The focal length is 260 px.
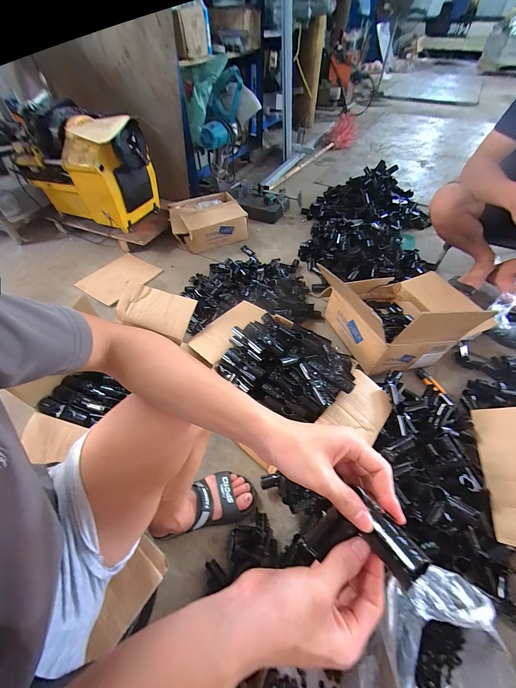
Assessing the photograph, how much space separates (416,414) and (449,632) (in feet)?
1.40

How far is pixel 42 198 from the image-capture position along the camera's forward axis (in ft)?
4.57

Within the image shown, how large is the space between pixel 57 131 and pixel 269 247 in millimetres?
1075

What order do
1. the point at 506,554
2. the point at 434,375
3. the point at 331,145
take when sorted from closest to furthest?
the point at 506,554
the point at 434,375
the point at 331,145

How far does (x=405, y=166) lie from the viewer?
6.702ft

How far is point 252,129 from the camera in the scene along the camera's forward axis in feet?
7.31

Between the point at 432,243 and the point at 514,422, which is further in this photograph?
the point at 432,243

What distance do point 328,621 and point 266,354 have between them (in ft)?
1.76

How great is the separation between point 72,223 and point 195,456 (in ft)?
5.30

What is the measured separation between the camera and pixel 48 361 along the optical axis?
261 mm

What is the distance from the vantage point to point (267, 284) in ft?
3.50

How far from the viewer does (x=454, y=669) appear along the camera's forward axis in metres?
0.47

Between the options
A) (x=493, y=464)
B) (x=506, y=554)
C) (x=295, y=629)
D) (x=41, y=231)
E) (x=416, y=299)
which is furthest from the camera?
(x=41, y=231)

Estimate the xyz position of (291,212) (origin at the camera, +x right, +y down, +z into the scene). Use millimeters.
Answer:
(204, -807, 1593)

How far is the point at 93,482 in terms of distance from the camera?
35.3cm

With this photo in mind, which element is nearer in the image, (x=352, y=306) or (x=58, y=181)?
(x=352, y=306)

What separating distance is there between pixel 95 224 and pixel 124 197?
0.27m

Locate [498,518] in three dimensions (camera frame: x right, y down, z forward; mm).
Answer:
(544, 395, 588)

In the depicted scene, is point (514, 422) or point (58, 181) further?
point (58, 181)

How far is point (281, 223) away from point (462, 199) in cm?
89.6

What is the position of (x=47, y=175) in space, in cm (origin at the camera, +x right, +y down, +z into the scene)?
(-103.8, -82.8, 127.6)

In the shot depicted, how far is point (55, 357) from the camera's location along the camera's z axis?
263 mm

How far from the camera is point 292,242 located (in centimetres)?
136.4
